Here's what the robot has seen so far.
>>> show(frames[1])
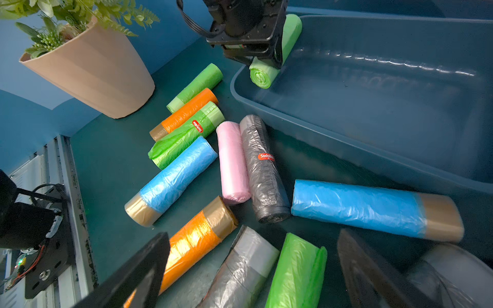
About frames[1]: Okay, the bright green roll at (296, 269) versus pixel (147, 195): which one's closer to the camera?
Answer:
The bright green roll at (296, 269).
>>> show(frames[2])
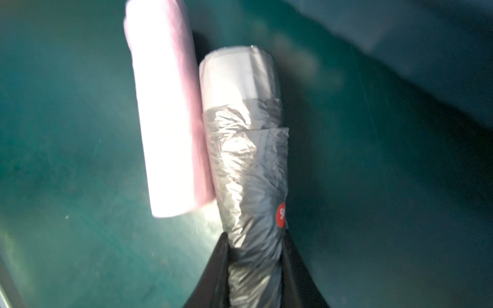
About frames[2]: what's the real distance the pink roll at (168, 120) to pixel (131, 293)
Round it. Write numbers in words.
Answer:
Fourteen centimetres.
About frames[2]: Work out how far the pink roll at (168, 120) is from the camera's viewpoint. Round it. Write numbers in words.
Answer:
Ten centimetres.
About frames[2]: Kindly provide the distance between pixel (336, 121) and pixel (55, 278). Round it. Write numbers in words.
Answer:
Twenty-seven centimetres.
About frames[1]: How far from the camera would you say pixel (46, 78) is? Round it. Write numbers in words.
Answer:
Thirty-five centimetres.
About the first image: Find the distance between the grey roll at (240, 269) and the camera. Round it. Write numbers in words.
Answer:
Eighteen centimetres.
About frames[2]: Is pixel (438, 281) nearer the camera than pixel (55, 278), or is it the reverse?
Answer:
Pixel (438, 281).
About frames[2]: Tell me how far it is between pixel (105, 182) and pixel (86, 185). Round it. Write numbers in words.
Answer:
Two centimetres.
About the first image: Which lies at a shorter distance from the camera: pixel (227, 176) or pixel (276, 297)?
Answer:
Pixel (276, 297).
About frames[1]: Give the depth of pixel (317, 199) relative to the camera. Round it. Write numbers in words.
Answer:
Twenty centimetres.
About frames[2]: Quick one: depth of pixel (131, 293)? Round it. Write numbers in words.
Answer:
Fourteen centimetres.
